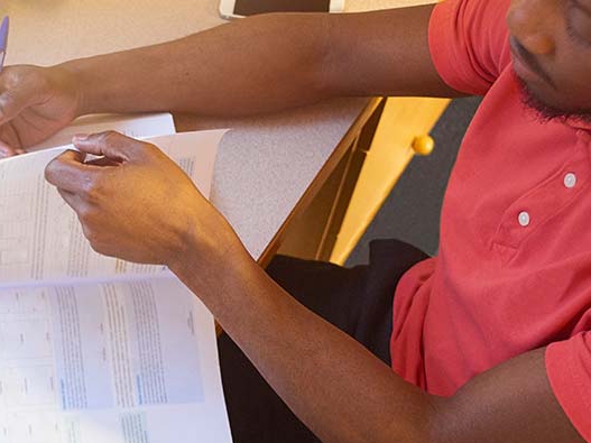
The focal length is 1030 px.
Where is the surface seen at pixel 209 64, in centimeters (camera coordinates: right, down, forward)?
(-10, -18, 116)

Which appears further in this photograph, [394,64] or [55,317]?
[394,64]

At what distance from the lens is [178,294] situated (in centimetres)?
102

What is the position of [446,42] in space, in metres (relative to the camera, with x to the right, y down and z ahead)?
(0.16, -0.20, 1.18)

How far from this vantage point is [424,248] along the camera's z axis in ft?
6.92

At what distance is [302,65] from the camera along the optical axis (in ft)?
3.91

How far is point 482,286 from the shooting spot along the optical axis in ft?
3.41

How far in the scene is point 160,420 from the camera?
0.93 meters

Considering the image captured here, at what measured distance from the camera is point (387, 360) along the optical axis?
123 centimetres

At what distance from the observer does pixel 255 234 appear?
1.10m

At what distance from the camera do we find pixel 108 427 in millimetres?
911

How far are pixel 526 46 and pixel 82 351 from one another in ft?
1.56

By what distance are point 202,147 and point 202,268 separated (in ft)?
0.46

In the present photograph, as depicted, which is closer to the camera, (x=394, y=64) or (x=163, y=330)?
(x=163, y=330)

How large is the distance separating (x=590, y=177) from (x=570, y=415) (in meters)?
0.22

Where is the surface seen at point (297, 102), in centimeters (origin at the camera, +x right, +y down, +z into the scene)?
(0, -14, 121)

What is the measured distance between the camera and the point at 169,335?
3.24ft

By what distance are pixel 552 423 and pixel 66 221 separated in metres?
0.47

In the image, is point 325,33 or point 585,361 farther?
point 325,33

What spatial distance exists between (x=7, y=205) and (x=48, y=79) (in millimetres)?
203

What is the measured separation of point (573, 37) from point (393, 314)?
1.66 feet
